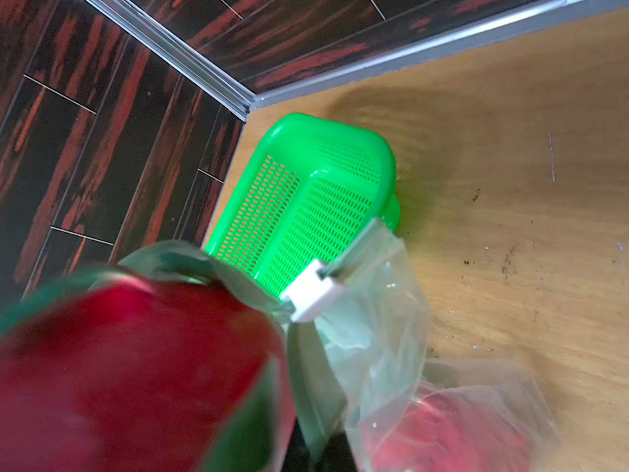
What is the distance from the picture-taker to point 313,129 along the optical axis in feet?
1.32

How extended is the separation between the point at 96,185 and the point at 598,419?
809mm

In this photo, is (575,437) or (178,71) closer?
(575,437)

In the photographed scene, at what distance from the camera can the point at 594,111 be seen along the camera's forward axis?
0.28m

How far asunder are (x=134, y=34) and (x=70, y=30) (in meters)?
0.11

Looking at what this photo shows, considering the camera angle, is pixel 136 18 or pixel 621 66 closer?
pixel 621 66

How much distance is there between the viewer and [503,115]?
33.3 centimetres

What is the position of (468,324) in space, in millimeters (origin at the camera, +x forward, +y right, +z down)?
(291, 149, 81)

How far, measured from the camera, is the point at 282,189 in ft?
1.63

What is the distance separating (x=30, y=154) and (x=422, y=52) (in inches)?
27.50

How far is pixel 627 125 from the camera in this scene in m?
0.26

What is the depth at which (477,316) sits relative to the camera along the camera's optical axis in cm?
28.7

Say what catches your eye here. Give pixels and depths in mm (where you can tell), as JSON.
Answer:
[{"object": "green perforated basket", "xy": [304, 195], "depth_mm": 502}, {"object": "white slider", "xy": [313, 291]}]

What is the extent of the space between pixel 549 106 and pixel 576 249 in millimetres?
141

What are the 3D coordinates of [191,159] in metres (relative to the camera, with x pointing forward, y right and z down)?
(0.749, -0.310, -0.178)

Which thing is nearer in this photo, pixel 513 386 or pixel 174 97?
pixel 513 386

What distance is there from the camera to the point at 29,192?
0.55 m

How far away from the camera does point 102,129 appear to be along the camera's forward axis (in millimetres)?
615
